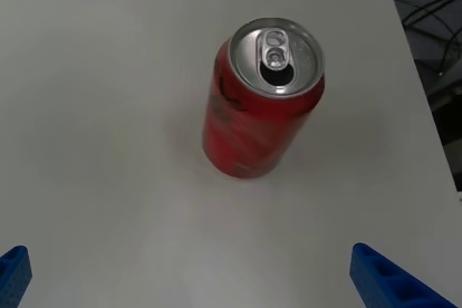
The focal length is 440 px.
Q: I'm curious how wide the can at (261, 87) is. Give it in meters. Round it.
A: I'd say 0.06 meters.
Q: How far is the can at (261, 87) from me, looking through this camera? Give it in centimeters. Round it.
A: It's 24 centimeters away.
